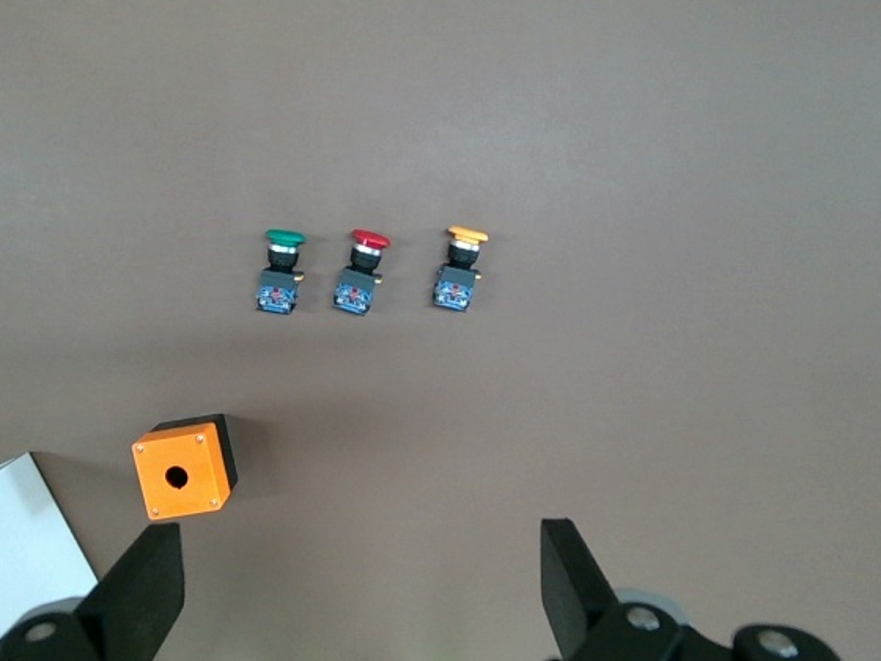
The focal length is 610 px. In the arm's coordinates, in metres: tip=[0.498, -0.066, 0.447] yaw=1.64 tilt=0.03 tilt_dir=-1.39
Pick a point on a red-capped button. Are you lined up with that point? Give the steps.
Red-capped button: at (372, 240)
Spot straight below the gripper: (400, 314)
Error right in the image ≈ -0.026 m
Error up in the image ≈ 0.076 m
Image right, in the arm's axes = (cos(yaw), sin(yaw)) = (cos(1.64), sin(1.64)) = (-0.069, 0.998)
Image up, in the arm's axes = (-sin(yaw), cos(yaw)) = (-0.998, -0.069)
Move = error right * image right + error up * image up = -0.026 * (-0.069, 0.998) + 0.076 * (-0.998, -0.069) = (-0.074, -0.031) m
New position = tip + move = (0.498, -0.066) + (-0.074, -0.031) = (0.424, -0.097) m
Distance to move = sqrt((-0.074)^2 + (-0.031)^2) = 0.080 m
Lined up (within 0.02 m)? 0.080 >= 0.02, so no
